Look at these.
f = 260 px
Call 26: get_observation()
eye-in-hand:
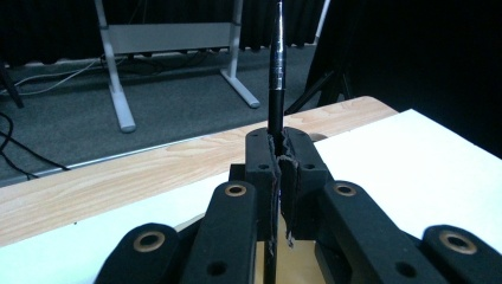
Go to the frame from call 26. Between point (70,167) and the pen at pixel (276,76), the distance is 4.1ft.
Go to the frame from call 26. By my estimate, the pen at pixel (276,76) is 0.3ft from the camera.
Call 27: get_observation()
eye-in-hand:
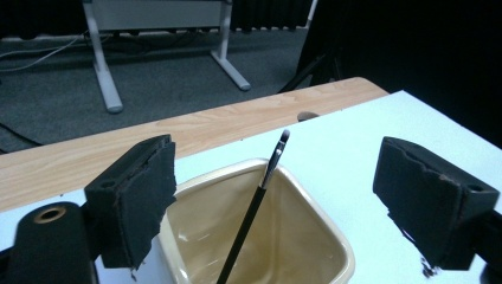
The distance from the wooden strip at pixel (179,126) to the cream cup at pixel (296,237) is 0.8ft.
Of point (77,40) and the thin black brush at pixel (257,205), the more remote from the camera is point (77,40).
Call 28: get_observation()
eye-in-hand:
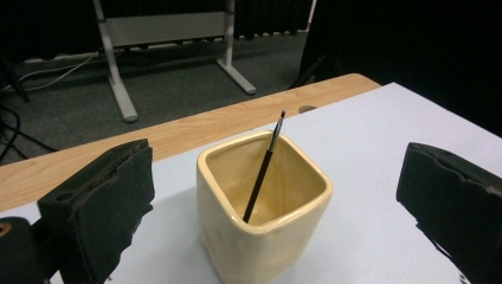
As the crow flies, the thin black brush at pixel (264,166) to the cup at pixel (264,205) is 0.2ft.
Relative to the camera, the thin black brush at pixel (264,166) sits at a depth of 0.7ft.
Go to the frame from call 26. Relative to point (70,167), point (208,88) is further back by 2.1ft.
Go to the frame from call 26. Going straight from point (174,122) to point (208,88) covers 1.4ft.
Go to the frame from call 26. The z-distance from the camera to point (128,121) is 4.3ft.
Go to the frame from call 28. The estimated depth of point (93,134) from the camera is 4.1ft.
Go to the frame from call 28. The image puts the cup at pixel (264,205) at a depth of 0.9ft.
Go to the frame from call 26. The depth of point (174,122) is 4.6ft.
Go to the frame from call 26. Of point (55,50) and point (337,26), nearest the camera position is point (337,26).
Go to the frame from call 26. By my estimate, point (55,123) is 4.2ft from the camera.
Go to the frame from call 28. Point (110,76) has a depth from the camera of 5.1ft.
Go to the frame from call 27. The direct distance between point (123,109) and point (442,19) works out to 4.5ft.
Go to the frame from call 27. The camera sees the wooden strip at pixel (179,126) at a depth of 1.2ft.
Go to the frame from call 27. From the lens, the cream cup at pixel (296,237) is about 0.5ft away.
